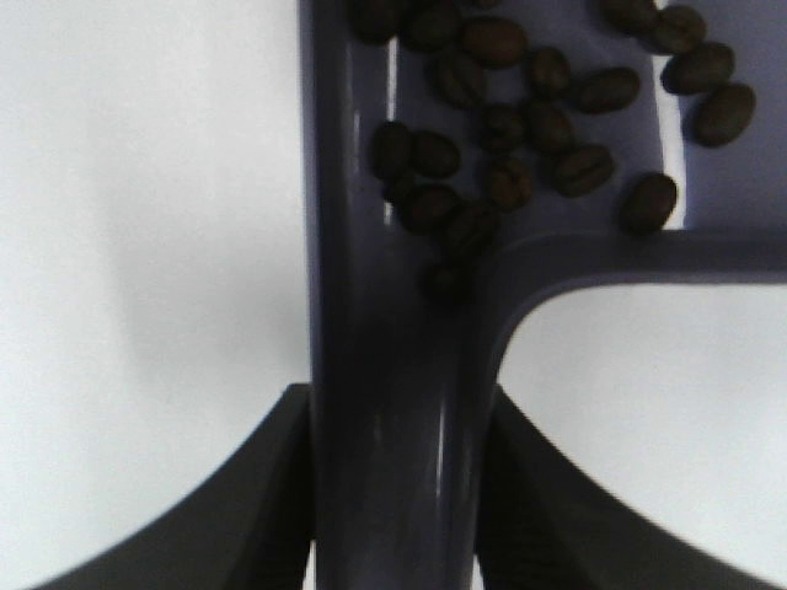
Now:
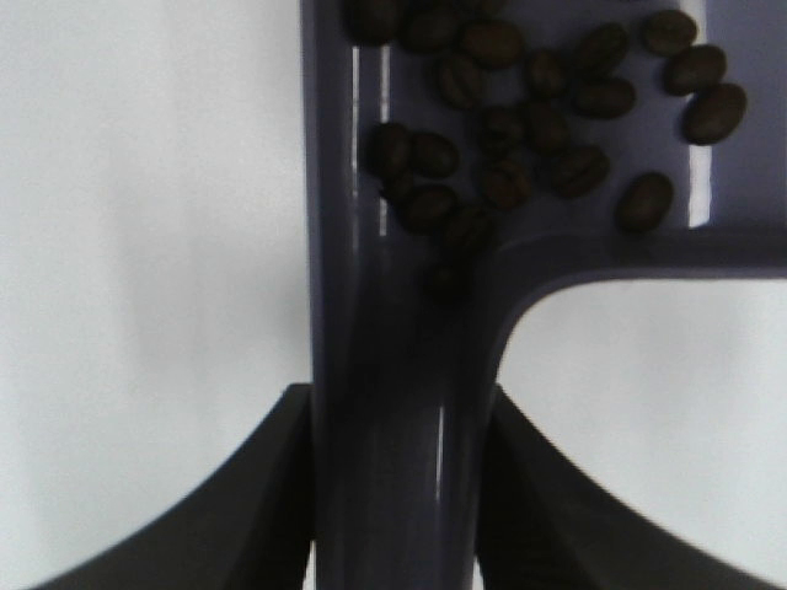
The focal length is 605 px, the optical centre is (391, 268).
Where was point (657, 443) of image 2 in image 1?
[760, 463]
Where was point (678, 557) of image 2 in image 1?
on the gripper
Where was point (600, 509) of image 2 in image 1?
on the gripper
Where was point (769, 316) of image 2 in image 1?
out of view
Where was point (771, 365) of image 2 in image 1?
out of view
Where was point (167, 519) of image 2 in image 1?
on the gripper
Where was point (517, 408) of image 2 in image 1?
on the gripper
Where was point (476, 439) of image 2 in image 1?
on the gripper
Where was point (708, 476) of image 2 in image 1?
out of view
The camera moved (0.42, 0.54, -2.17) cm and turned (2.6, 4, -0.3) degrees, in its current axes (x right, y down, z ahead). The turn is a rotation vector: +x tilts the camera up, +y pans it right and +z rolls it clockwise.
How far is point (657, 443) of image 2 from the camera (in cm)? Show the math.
In image 1: (760, 463)
Lens distortion: small
Corrected for the turn = (760, 463) rotated by (-2.6, -4, 0.3) degrees = (708, 487)
Parallax in x = 708 - 657 = 51 px
Pixels from centre = 708 - 391 = 317 px
Depth = (focal length * move right - pixels from centre * move ahead) / parallax = (605 * 0.42 - 317 * (-2.17)) / 51 = (254.1 - (-687.89)) / 51 = 941.99 / 51 = 18.5 cm
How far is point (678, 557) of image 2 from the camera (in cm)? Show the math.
In image 1: it moves with the camera, so can't triangulate
Depth by eye ~ 6.5 cm
